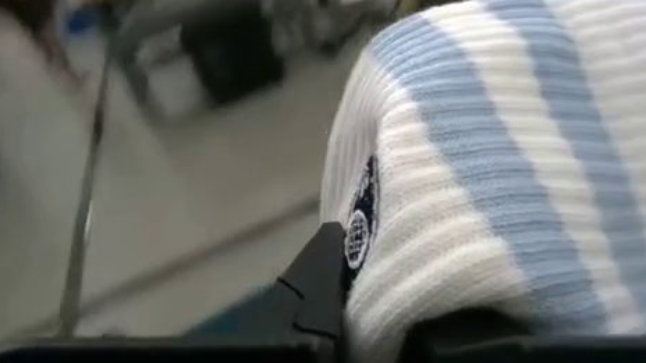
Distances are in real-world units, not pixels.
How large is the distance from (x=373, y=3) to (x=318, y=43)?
0.57 meters

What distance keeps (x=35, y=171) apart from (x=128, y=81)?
0.88m

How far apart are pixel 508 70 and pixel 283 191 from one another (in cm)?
201.4

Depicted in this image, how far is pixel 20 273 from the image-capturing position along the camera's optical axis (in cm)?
213.8

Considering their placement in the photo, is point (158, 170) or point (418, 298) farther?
point (158, 170)

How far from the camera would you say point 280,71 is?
2.87 meters

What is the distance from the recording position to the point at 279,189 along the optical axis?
210.4cm

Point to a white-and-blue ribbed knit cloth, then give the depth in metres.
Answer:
(528, 148), 0.080 metres

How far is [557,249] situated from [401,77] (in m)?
0.04

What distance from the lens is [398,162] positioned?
0.255ft

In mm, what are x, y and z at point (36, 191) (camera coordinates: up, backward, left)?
(-60, -2694, 1757)

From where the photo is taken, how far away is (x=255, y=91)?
113.42 inches

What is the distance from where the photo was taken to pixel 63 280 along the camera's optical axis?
2016mm

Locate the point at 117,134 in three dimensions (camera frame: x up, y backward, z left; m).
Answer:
(0.320, -2.979, 1.387)

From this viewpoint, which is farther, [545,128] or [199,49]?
[199,49]

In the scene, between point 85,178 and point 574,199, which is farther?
point 85,178

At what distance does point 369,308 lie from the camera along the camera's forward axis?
0.07m

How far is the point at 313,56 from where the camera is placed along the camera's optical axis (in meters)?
3.09
